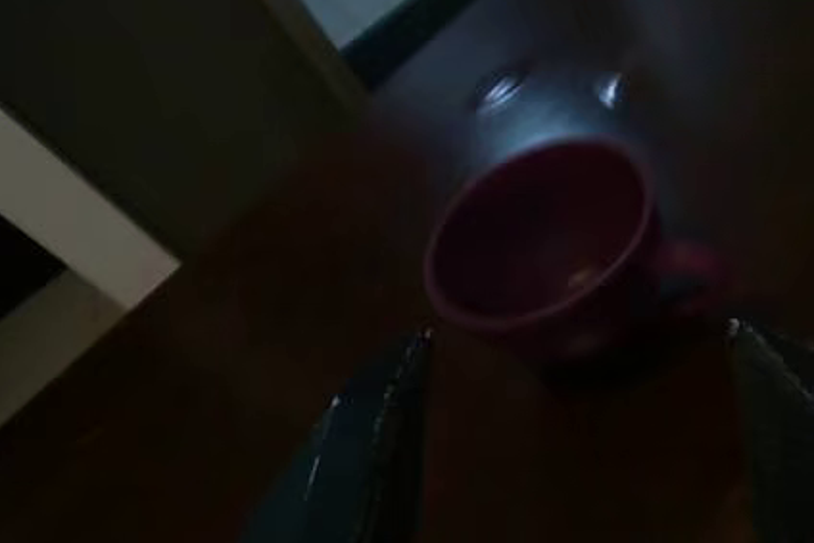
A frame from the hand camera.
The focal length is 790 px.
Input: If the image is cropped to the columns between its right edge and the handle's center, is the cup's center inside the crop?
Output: no
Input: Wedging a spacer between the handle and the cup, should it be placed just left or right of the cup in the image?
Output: right
